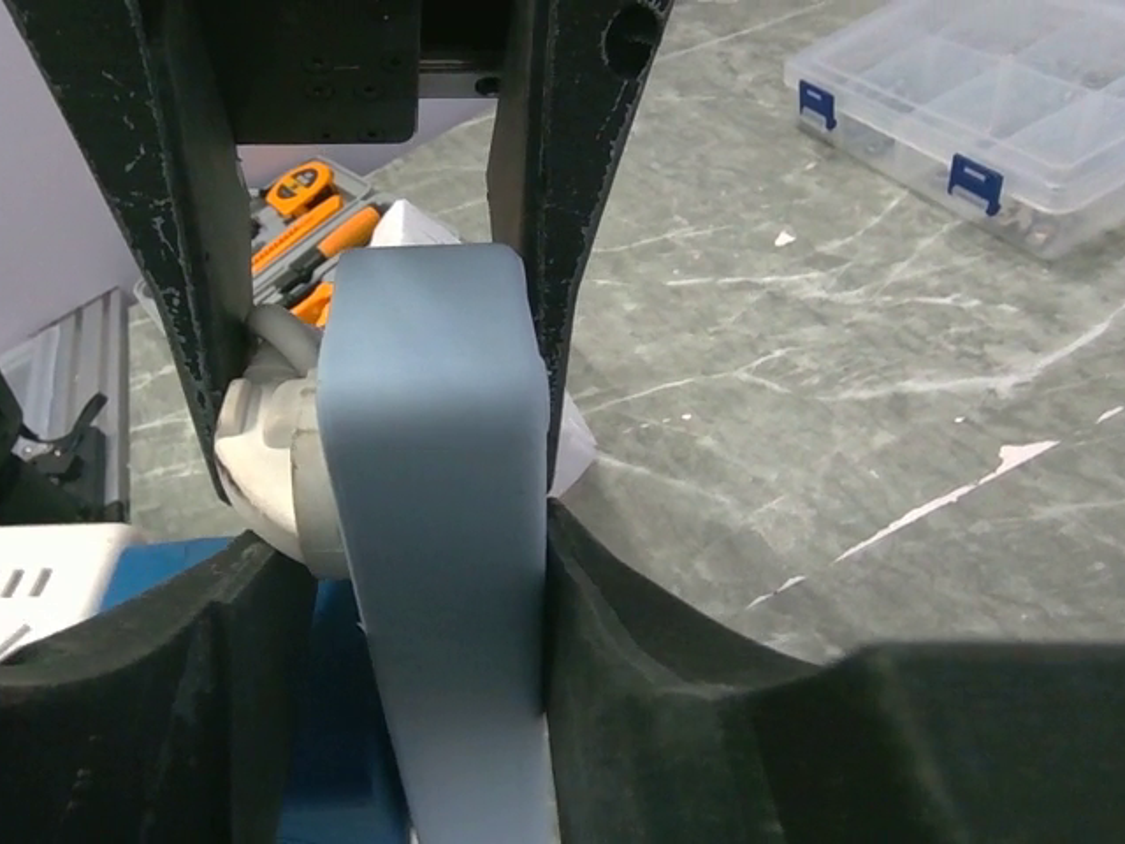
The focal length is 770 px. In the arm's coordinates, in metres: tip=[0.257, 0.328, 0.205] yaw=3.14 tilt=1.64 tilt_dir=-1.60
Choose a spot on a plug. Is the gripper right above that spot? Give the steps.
Plug: at (273, 440)
Spot straight below the gripper: (422, 514)
Offset right in the picture ≈ -0.006 m
Offset up in the picture ≈ -0.014 m (measured parallel to the ground, though from here the point appears above the landing spot)
Picture right, in the arm's axes = (cos(yaw), sin(yaw)) = (cos(3.14), sin(3.14)) = (-1.000, 0.002)
Picture up, in the arm's axes = (-sin(yaw), cos(yaw)) = (-0.002, -1.000)
Move = offset right × picture right + offset up × picture up = -0.006 × (-1.000, 0.002) + (-0.014) × (-0.002, -1.000) = (0.006, 0.014) m
New position = tip + move = (0.257, 0.328) + (0.006, 0.014) = (0.263, 0.342) m
Distance to move = √(0.006² + 0.014²) = 0.015 m
Lined up (within 0.02 m)? 0.015 < 0.02, so yes
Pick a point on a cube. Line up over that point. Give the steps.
Cube: at (440, 491)
Spot straight below the gripper: (422, 514)
Offset right in the picture ≈ 0.021 m
Offset up in the picture ≈ -0.032 m (measured parallel to the ground, though from here the point appears above the landing spot)
Picture right, in the arm's axes = (cos(yaw), sin(yaw)) = (cos(3.14), sin(3.14)) = (-1.000, 0.002)
Picture up, in the arm's axes = (-sin(yaw), cos(yaw)) = (-0.002, -1.000)
Move = offset right × picture right + offset up × picture up = 0.021 × (-1.000, 0.002) + (-0.032) × (-0.002, -1.000) = (-0.021, 0.032) m
New position = tip + move = (0.257, 0.328) + (-0.021, 0.032) = (0.236, 0.360) m
Distance to move = √((-0.021)² + 0.032²) = 0.038 m
Lined up already (within 0.02 m)? 0.038 ≥ 0.02, so no
